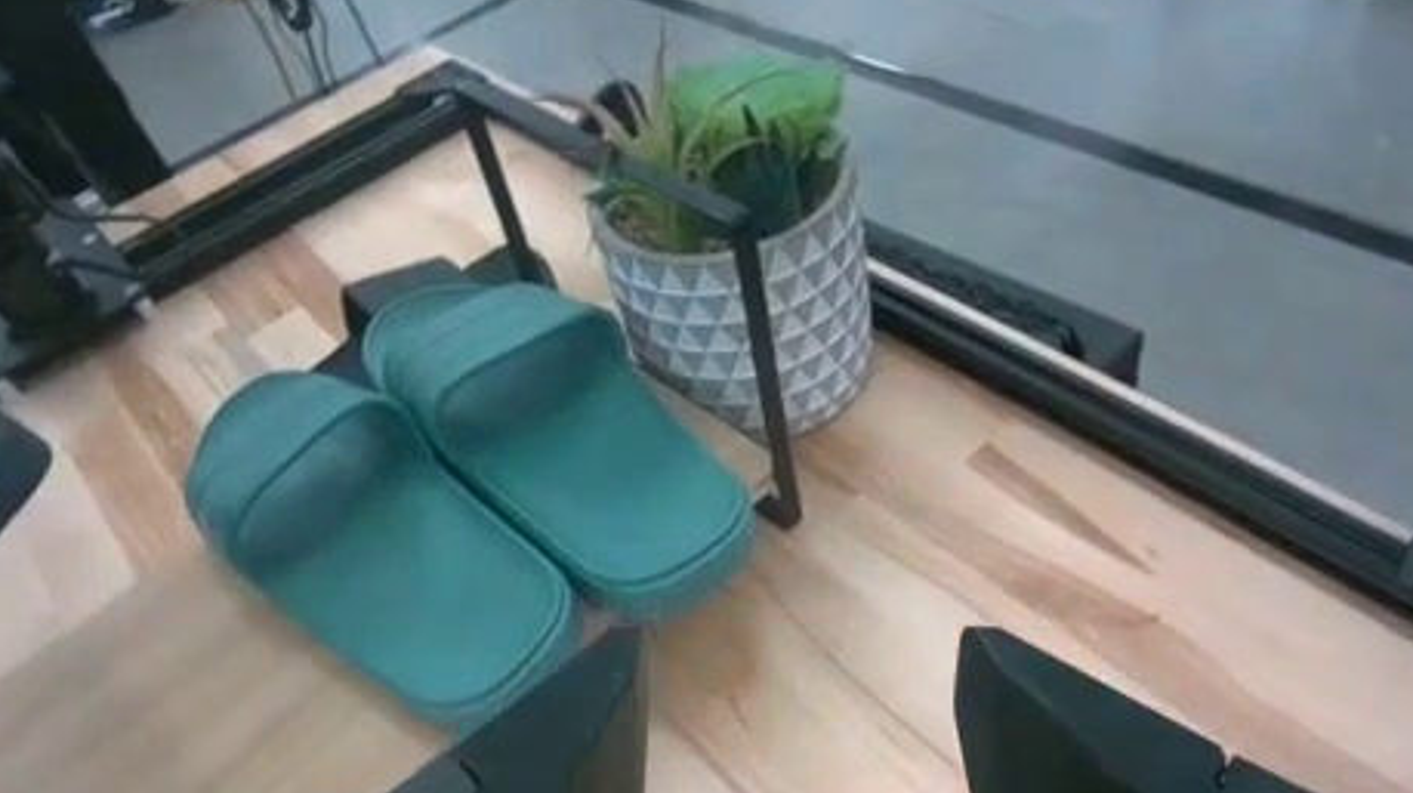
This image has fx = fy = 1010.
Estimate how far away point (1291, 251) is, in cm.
180.5
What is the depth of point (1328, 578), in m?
0.42
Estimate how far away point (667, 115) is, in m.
0.46
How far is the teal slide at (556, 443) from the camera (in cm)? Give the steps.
Physical span ~ 9.2 cm
Opposite edges: (490, 503), (636, 374)
Span in pixels = sqrt((636 - 490)**2 + (503 - 374)**2) = 195 px
Depth = focal length * physical span / span in pixels = 1010 * 9.2 / 195 = 47.7 cm
